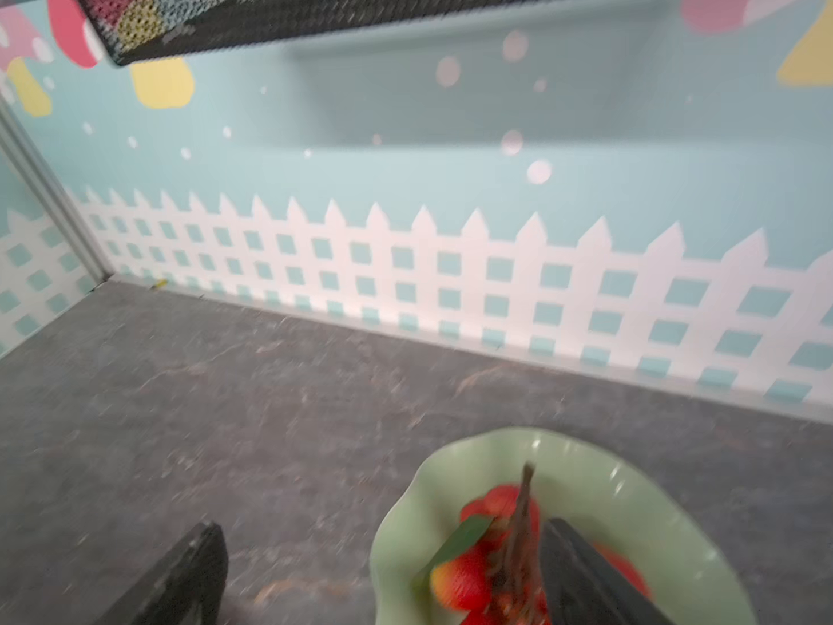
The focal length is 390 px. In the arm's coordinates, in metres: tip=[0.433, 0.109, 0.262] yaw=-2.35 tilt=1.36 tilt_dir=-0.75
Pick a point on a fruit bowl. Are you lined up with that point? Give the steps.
Fruit bowl: pixel (591, 490)
Where the gripper would land, going straight down: below the picture
Error right in the picture ≈ 0.144 m
Error up in the picture ≈ 0.115 m
Picture right, in the arm's axes = (cos(yaw), sin(yaw)) = (cos(-2.35), sin(-2.35)) = (-0.703, -0.711)
Picture up, in the arm's axes = (-sin(yaw), cos(yaw)) = (0.711, -0.703)
Move = error right * picture right + error up * picture up = 0.144 * (-0.703, -0.711) + 0.115 * (0.711, -0.703) = (-0.019, -0.183) m
New position = tip + move = (0.433, 0.109) + (-0.019, -0.183) = (0.414, -0.074) m
Length of the move = sqrt((-0.019)^2 + (-0.183)^2) = 0.184 m
Lined up (within 0.02 m)? 0.184 >= 0.02, so no
